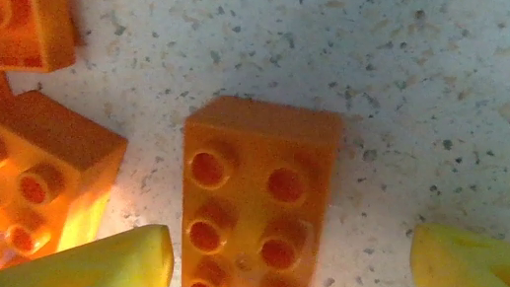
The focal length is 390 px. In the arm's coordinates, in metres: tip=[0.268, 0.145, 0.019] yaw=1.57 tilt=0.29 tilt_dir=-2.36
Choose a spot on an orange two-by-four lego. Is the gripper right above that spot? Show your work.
Orange two-by-four lego: at (255, 215)
Spot straight below the gripper: (291, 244)
Offset right in the picture ~ -0.006 m
Offset up in the picture ~ 0.013 m
Picture right, in the arm's axes = (cos(yaw), sin(yaw)) = (cos(1.57), sin(1.57)) = (0.001, 1.000)
Picture up, in the arm's axes = (-sin(yaw), cos(yaw)) = (-1.000, 0.001)
Move = offset right * picture right + offset up * picture up = -0.006 * (0.001, 1.000) + 0.013 * (-1.000, 0.001) = (-0.013, -0.006) m
Goal = tip + move = (0.268, 0.145) + (-0.013, -0.006) = (0.255, 0.139) m
Distance to move = sqrt((-0.013)**2 + (-0.006)**2) = 0.014 m
Lined up (within 0.02 m)? 0.014 < 0.02, so yes
